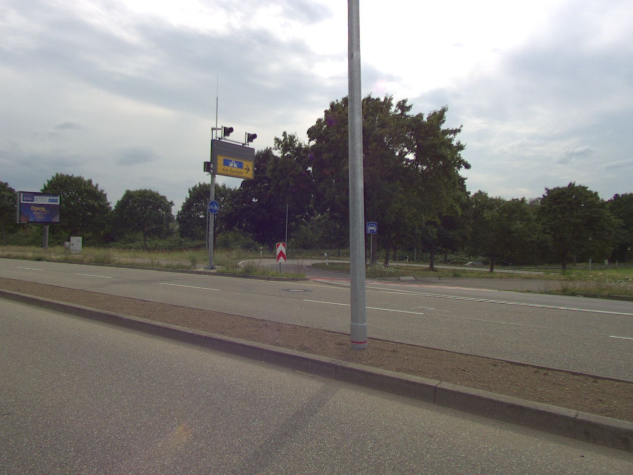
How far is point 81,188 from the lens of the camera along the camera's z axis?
67.6 metres

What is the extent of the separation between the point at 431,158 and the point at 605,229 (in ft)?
155

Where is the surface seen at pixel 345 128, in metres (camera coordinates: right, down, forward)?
(0.31, -1.20, 5.11)

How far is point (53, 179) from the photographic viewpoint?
67.6 m

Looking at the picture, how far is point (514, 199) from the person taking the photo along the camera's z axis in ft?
216

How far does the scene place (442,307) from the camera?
10832 mm

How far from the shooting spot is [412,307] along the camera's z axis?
10727 mm

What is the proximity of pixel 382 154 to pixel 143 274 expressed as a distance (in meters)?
15.9

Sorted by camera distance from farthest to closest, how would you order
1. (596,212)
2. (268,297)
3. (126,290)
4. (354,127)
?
1. (596,212)
2. (126,290)
3. (268,297)
4. (354,127)

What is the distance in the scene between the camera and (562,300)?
1404 centimetres

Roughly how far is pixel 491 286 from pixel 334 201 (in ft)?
57.3

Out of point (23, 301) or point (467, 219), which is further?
point (467, 219)

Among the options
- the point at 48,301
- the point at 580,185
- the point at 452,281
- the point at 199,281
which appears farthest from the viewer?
the point at 580,185

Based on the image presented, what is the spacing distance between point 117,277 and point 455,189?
83.5 feet

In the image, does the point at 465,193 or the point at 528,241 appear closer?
the point at 465,193

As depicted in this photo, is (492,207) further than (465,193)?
Yes

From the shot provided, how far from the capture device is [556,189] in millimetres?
67902

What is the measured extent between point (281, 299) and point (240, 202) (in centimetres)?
4863

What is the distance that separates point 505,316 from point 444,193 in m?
21.7

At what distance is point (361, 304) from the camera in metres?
11.1

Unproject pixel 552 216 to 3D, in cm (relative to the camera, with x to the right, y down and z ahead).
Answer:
(3241, -289, 6592)

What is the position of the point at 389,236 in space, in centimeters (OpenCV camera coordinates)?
(770, -12, 4926)

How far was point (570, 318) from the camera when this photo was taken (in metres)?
9.76
